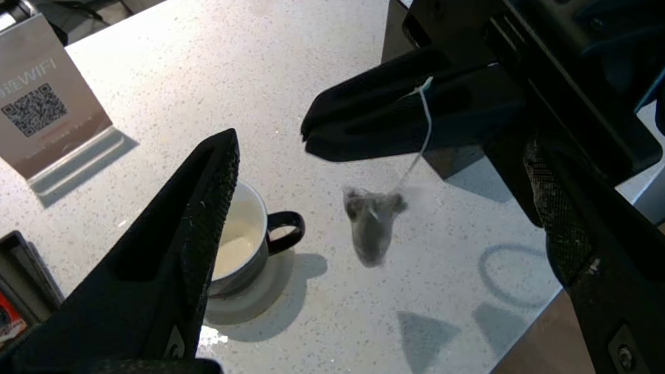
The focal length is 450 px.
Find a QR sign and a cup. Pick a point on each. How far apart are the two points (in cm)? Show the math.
QR sign: pixel (38, 109), depth ≈ 41.1 cm
Cup: pixel (249, 247), depth ≈ 35.1 cm
Difference in the image plane ≈ 23.9 cm
Depth difference = 41.1 − 35.1 = 6.0 cm
Straight-line distance = √(difference in the image plane² + depth difference²) = √(23.9² + 6.0²) = 24.6 cm
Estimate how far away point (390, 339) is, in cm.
39.6
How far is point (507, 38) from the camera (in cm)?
17.5
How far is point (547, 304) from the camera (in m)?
0.42
